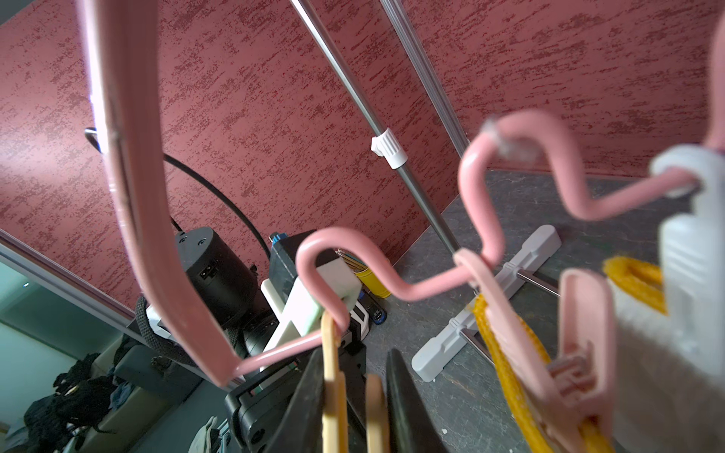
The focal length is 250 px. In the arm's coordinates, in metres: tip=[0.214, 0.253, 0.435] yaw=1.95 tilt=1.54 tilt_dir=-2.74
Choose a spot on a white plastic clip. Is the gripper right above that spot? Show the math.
White plastic clip: pixel (386, 147)
Spot straight below the gripper: (360, 366)
Offset right in the image: about 0.033 m
Offset up in the image: about 0.309 m
Image right, in the arm's axes = (cos(yaw), sin(yaw)) = (cos(1.95), sin(1.95)) = (-0.370, 0.929)
Image up, in the arm's axes = (-sin(yaw), cos(yaw)) = (-0.929, -0.370)
Move = offset right * image right + offset up * image up = 0.033 * (-0.370, 0.929) + 0.309 * (-0.929, -0.370) = (-0.299, -0.084) m
New position = tip + move = (0.214, 0.253) + (-0.299, -0.084) = (-0.085, 0.169) m
Length of the move = sqrt((-0.299)^2 + (-0.084)^2) = 0.311 m
Lined up (within 0.02 m)? 0.311 >= 0.02, so no
